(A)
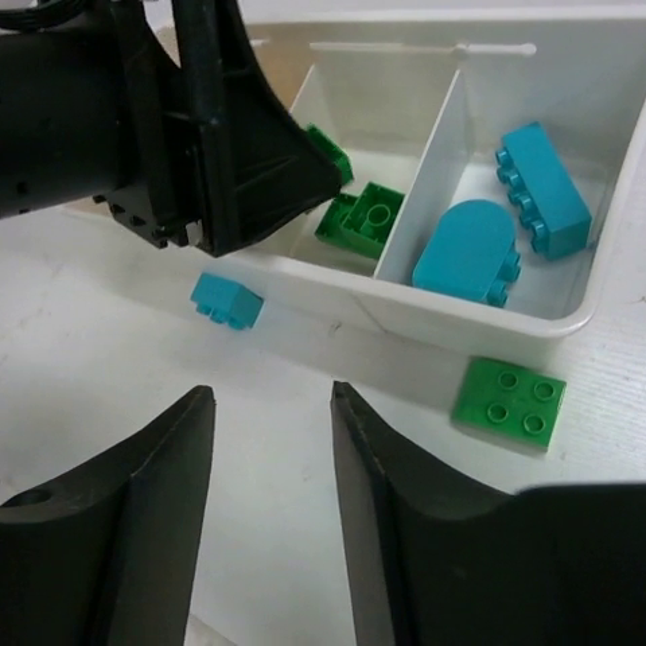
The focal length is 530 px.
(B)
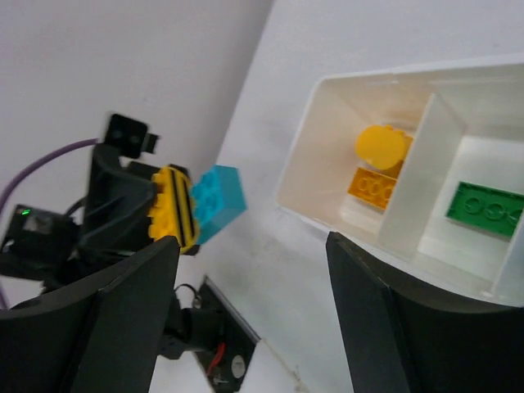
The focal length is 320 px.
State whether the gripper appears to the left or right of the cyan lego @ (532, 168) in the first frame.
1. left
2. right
1

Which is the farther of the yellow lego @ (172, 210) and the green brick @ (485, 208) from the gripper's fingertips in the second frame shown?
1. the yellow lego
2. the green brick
2

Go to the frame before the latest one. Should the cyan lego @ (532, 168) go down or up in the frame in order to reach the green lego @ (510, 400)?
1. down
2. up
1

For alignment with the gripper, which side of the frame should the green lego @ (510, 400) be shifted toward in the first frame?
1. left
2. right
1

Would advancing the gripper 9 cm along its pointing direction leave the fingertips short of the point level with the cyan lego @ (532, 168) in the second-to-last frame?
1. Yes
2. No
1

